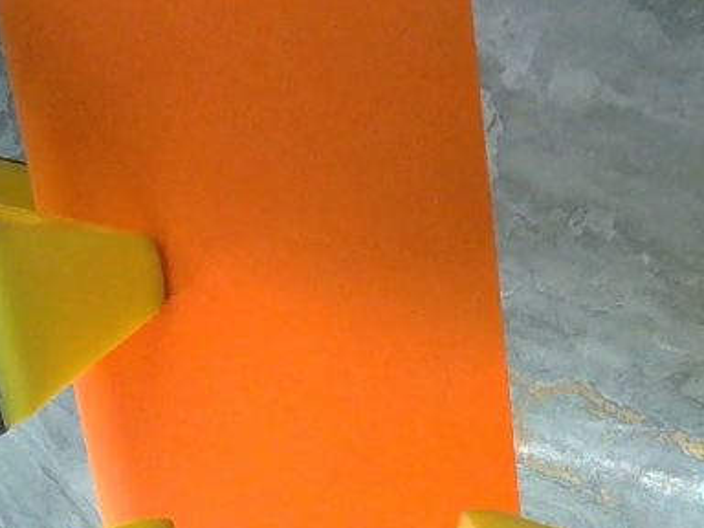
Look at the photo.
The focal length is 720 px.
What depth would a depth sensor at the camera report for the surface at (473,129)? Give it in cm. Spell it out.
=> twelve centimetres
If I'm looking through this camera, how far away is the surface at (400,66)? Give it in cm. Spell it out.
=> thirteen centimetres
What's the camera depth reading for the surface at (552,63)? Give it in cm. Spell it out.
=> eleven centimetres
What's the distance between the surface at (646,508) and the surface at (400,66)? Give it in cm. Spell it out.
=> eight centimetres
Guess how far the surface at (646,508) is from the lens. Give it in cm. Spell it out.
=> twelve centimetres
